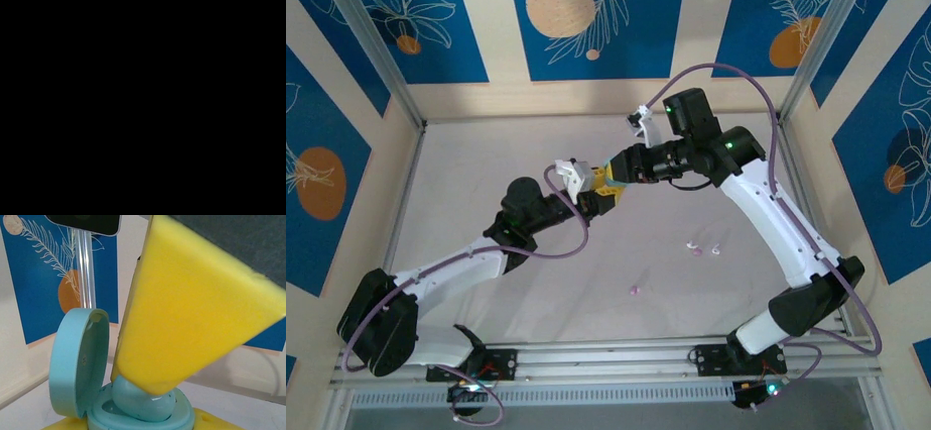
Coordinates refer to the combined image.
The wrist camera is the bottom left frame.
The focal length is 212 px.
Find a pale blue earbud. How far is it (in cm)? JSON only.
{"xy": [140, 401], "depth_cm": 6.4}
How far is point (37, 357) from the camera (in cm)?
65.3
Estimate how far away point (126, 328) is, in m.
0.049
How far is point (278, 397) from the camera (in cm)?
63.3
